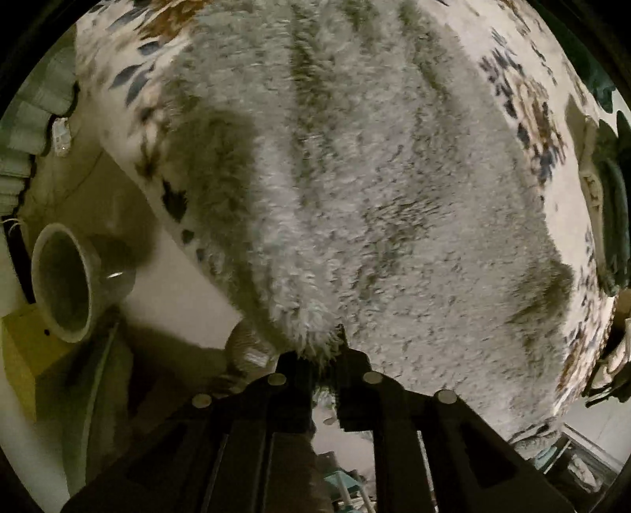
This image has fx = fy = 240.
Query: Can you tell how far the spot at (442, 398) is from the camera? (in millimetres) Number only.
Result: 62
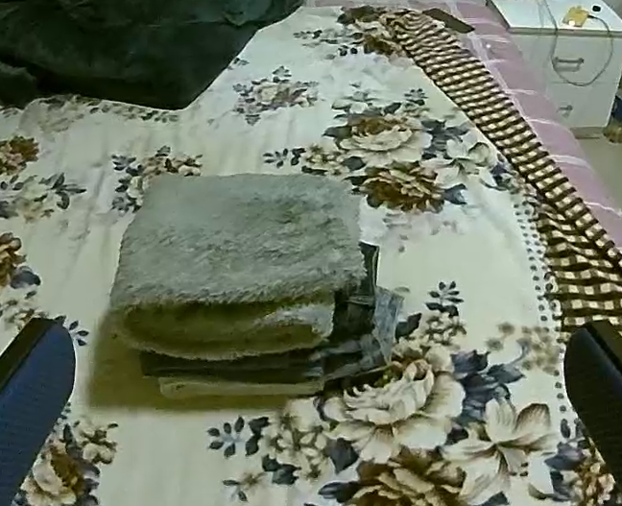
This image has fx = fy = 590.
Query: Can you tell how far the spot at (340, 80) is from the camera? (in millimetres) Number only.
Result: 1384
